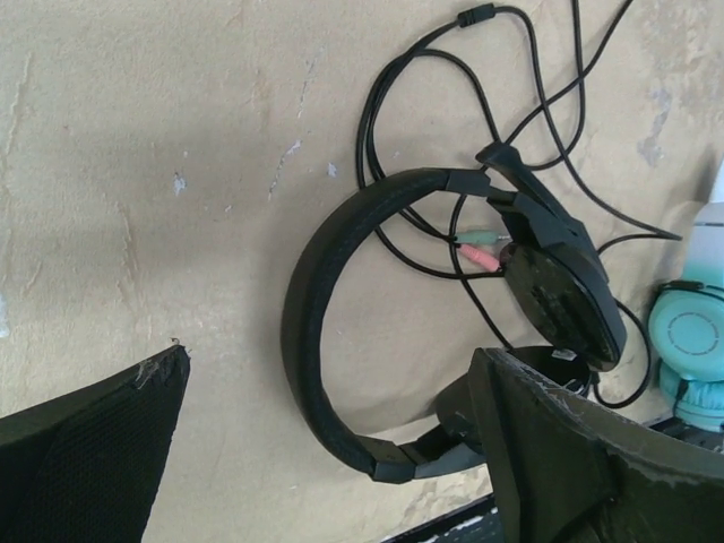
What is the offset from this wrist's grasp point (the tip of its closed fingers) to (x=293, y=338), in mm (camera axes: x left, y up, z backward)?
(23, -3, -67)

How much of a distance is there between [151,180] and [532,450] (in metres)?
0.170

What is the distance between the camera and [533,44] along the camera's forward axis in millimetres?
284

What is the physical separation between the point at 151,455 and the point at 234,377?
110 mm

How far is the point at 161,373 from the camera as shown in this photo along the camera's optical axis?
127 mm

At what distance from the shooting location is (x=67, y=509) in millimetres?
88

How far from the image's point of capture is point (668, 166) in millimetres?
383

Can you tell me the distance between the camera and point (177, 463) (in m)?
0.226

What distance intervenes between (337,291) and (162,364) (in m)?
0.130

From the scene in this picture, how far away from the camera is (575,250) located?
0.256 meters

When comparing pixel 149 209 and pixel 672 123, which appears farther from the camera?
pixel 672 123

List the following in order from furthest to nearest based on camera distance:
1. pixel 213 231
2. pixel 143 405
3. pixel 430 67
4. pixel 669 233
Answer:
pixel 669 233 > pixel 430 67 > pixel 213 231 > pixel 143 405

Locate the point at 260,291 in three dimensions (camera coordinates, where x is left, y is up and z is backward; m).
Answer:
(0.048, -0.009, -0.230)

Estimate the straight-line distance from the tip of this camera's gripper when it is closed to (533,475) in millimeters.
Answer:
63

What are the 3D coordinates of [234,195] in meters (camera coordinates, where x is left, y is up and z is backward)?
(0.056, 0.034, -0.215)

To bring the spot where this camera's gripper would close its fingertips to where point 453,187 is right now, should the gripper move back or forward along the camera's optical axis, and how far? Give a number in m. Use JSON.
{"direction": "forward", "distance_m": 0.077}

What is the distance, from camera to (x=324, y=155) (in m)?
0.232

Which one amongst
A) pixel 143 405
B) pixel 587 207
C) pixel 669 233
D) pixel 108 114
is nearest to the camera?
pixel 143 405

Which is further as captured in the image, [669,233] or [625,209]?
[669,233]

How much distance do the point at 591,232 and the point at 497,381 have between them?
0.251 m

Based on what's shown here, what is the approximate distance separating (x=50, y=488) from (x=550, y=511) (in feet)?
0.316

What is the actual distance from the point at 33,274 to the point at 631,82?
0.375 meters

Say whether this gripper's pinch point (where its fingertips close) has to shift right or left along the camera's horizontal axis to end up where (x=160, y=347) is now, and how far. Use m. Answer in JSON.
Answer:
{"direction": "left", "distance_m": 0.081}

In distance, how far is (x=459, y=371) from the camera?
1.016 ft

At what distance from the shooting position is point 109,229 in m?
0.192

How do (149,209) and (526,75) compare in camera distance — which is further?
(526,75)

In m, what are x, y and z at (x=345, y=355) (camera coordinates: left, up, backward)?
(0.009, -0.045, -0.262)
